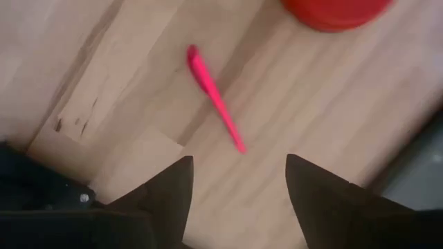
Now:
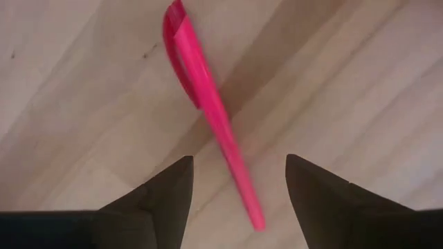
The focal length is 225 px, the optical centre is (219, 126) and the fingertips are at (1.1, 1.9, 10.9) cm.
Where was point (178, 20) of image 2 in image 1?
[194, 55]
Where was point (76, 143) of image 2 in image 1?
[141, 119]
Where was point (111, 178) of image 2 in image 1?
[160, 135]
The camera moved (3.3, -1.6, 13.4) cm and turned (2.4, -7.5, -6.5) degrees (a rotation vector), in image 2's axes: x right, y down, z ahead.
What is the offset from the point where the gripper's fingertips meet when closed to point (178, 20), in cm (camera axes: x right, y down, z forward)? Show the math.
Match in image 1: (194, 55)
Lens distortion: small
Without the rotation = (194, 55) rotated by (-2.4, 7.5, 6.5) degrees = (231, 65)
Shift in x = 231 - 178 = 53 px
Pixels from centre = 231 - 219 = 12 px
Depth = (focal length × move right - pixels from centre × move ahead) / shift = (225 × 3.3 - 12 × 13.4) / 53 = (742.5 - 160.8) / 53 = 581.7 / 53 = 11.0 cm
Right of the camera = (x - centre x) × depth / focal length = (178 - 219) × 11.0 / 225 = -2.0 cm
Down from the camera = (y - centre y) × depth / focal length = (20 - 126) × 11.0 / 225 = -5.2 cm
From the fingertips = (right, down, depth) - fingertips = (-2.0, -5.2, 11.0) - (1.1, 1.9, 10.9) = (-3.1, -7.1, 0.1) cm
Between the fingers? no
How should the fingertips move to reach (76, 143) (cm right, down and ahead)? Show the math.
Match in image 1: (141, 119)
Lens distortion: small
Without the rotation = (141, 119) rotated by (-2.4, 7.5, 6.5) degrees = (173, 122)
Shift in x = 173 - 76 = 97 px
Pixels from centre = 173 - 219 = -46 px
Depth = (focal length × move right - pixels from centre × move ahead) / shift = (225 × 3.3 - (-46) × 13.4) / 97 = (742.5 - (-616.4)) / 97 = 1358.9 / 97 = 14.0 cm
Right of the camera = (x - centre x) × depth / focal length = (76 - 219) × 14.0 / 225 = -8.9 cm
Down from the camera = (y - centre y) × depth / focal length = (143 - 126) × 14.0 / 225 = 1.1 cm
From the fingertips = (right, down, depth) - fingertips = (-8.9, 1.1, 14.0) - (1.1, 1.9, 10.9) = (-10.0, -0.8, 3.1) cm
Between the fingers? no
